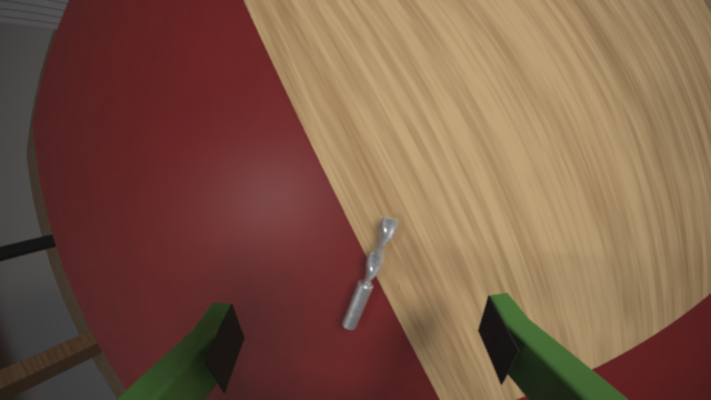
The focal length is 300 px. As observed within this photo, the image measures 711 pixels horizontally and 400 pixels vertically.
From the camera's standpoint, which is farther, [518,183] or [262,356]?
[262,356]

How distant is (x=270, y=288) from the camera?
192mm

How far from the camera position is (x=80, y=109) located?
29.1cm

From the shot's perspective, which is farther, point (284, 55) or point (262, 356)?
point (262, 356)

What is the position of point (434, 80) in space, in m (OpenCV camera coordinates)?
(0.040, -0.060, 0.138)

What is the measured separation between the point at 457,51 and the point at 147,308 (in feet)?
1.239

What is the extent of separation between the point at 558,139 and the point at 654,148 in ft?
0.210

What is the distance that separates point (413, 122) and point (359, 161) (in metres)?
0.036

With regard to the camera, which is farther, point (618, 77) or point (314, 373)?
point (314, 373)

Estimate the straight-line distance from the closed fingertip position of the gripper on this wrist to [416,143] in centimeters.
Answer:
9.0

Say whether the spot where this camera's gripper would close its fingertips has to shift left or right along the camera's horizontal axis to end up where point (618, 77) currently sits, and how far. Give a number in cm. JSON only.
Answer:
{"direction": "right", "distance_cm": 13.5}

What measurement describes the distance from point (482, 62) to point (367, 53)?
61 mm

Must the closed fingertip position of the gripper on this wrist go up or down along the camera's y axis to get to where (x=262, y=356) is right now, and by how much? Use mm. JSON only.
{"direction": "down", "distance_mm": 77}

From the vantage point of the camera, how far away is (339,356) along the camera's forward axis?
0.181 m

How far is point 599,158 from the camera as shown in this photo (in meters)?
0.114

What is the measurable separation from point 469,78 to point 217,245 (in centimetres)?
20.0

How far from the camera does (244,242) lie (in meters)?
0.194

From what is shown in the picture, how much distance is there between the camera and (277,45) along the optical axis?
16.5cm

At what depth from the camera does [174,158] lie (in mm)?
211

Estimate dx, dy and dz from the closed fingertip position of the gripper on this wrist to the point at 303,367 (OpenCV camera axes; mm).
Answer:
(-40, 77, 88)

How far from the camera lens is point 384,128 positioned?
0.150 metres

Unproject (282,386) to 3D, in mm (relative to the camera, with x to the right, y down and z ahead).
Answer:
(-60, 153, 206)

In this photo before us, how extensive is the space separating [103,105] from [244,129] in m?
0.255

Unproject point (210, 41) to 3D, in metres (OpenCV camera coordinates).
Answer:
(-0.110, -0.120, 0.185)

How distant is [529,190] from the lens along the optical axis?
0.425 feet
